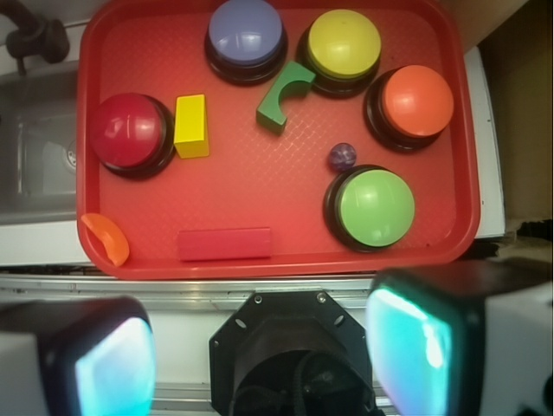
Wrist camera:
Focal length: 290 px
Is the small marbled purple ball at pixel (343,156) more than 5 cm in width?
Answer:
no
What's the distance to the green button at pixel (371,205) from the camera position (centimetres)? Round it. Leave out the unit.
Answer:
26
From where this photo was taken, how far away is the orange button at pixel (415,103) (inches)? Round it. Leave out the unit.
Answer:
10
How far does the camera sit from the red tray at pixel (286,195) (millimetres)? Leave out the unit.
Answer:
294
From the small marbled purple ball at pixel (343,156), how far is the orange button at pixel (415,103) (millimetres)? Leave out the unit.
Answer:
85
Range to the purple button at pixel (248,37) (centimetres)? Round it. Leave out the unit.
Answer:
26
